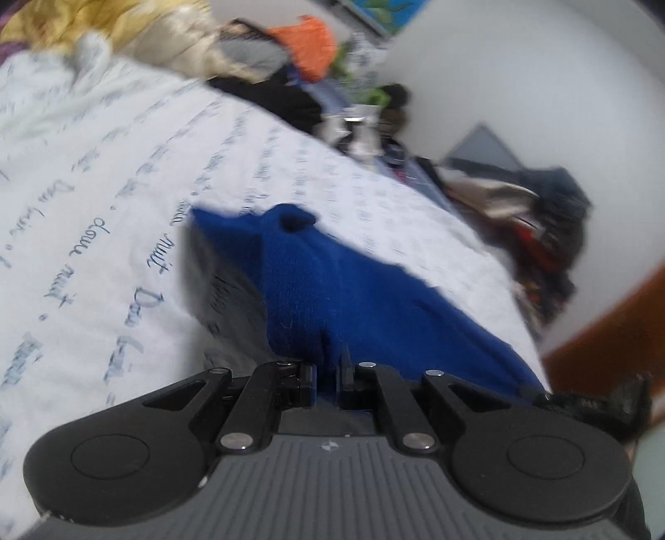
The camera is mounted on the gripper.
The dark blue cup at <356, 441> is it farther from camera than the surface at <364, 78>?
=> not in the image
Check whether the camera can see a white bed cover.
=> yes
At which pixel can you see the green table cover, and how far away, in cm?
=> no green table cover in this image
